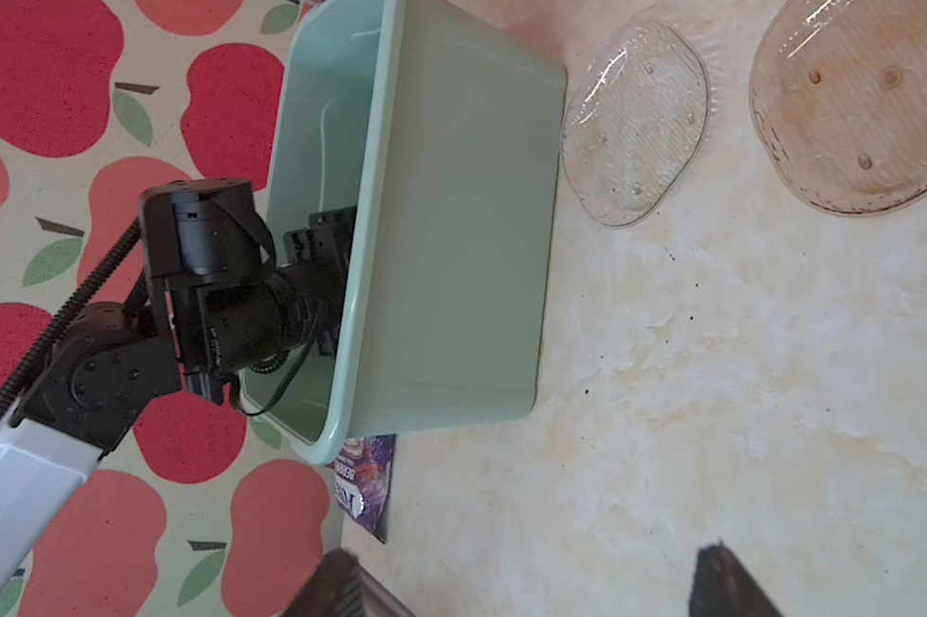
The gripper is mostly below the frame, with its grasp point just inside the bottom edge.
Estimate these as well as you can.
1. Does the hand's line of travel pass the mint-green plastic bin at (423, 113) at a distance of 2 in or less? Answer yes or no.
no
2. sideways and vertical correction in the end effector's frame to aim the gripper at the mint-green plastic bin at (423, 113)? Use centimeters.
left: 7.0 and down: 5.7
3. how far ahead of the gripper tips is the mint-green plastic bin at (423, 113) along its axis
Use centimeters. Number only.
39.6
